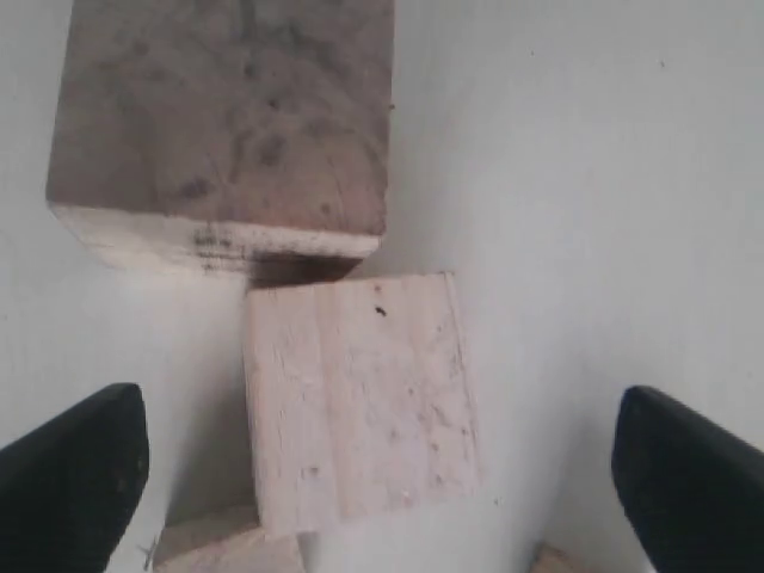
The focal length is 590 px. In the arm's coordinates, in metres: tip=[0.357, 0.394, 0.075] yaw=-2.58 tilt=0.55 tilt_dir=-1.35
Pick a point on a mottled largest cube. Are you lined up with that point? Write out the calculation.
Mottled largest cube: at (228, 119)
Spot straight below the gripper: (359, 415)
Offset right in the picture ≈ -0.036 m
Offset up in the picture ≈ 0.070 m
Picture right, in the arm's axes = (cos(yaw), sin(yaw)) = (cos(-2.58), sin(-2.58)) = (-0.846, -0.533)
Picture up, in the arm's axes = (-sin(yaw), cos(yaw)) = (0.533, -0.846)
Move = offset right × picture right + offset up × picture up = -0.036 × (-0.846, -0.533) + 0.070 × (0.533, -0.846) = (0.068, -0.040) m
Goal = tip + move = (0.357, 0.394) + (0.068, -0.040) = (0.425, 0.354) m
Length of the move = √(0.068² + (-0.040)²) = 0.079 m
Lined up (within 0.02 m)? 0.079 ≥ 0.02, so no
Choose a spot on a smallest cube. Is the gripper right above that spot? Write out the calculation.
Smallest cube: at (228, 543)
Spot straight below the gripper: (359, 415)
Offset right in the picture ≈ -0.030 m
Offset up in the picture ≈ -0.037 m
Picture right, in the arm's axes = (cos(yaw), sin(yaw)) = (cos(-2.58), sin(-2.58)) = (-0.846, -0.533)
Picture up, in the arm's axes = (-sin(yaw), cos(yaw)) = (0.533, -0.846)
Move = offset right × picture right + offset up × picture up = -0.030 × (-0.846, -0.533) + (-0.037) × (0.533, -0.846) = (0.006, 0.047) m
Goal = tip + move = (0.357, 0.394) + (0.006, 0.047) = (0.363, 0.441) m
Length of the move = √(0.006² + 0.047²) = 0.047 m
Lined up (within 0.02 m)? 0.047 ≥ 0.02, so no
